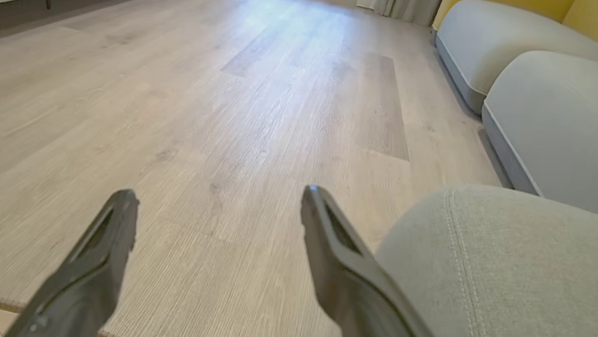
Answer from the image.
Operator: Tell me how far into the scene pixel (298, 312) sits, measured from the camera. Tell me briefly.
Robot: Roughly 0.73 m from the viewpoint.
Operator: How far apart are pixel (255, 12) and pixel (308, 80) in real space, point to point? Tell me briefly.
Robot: Straight line: 1.13 m.
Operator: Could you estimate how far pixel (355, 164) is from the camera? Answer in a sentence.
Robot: I'd estimate 1.22 m.
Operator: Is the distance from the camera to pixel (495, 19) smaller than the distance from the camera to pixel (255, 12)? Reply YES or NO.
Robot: YES
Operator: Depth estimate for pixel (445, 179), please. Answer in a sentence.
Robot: Pixel (445, 179) sits about 1.29 m away.
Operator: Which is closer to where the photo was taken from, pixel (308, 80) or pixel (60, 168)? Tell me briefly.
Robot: Pixel (60, 168).
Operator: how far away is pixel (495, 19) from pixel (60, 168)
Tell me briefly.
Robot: Somewhere around 1.90 m.
